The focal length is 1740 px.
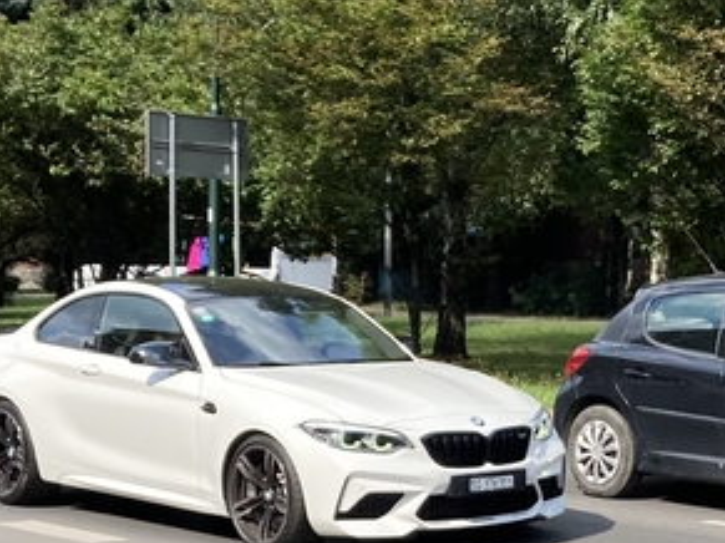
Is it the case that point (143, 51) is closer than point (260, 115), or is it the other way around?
point (260, 115)

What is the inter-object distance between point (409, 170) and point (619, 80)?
3.61 meters

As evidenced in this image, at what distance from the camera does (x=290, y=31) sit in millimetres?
22114

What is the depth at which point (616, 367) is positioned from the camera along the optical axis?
12.2 metres

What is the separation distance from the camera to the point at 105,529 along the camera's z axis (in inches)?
406

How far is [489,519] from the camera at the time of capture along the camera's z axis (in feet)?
30.7

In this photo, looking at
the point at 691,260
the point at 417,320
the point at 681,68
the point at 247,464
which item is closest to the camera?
the point at 247,464

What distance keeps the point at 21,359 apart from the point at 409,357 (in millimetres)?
2554

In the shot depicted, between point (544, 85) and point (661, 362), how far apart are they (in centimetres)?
1294

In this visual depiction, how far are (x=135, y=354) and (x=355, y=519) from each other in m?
1.94

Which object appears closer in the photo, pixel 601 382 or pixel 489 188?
pixel 601 382

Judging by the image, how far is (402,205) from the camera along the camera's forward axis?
25458mm

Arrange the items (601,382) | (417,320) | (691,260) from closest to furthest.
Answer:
(601,382)
(691,260)
(417,320)

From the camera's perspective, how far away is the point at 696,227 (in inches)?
873

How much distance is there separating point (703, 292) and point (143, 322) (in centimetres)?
395

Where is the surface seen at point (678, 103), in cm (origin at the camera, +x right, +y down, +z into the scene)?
(354, -188, 1972)

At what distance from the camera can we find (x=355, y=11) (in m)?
21.5

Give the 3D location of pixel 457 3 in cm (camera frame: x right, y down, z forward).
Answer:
(122, -345, 2260)

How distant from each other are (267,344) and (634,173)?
1308 centimetres

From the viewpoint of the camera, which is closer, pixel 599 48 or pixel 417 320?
pixel 599 48

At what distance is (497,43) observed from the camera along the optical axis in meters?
22.2

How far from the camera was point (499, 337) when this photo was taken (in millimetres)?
34933

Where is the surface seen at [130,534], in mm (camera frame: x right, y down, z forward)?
(-1358, 1541, 10150)
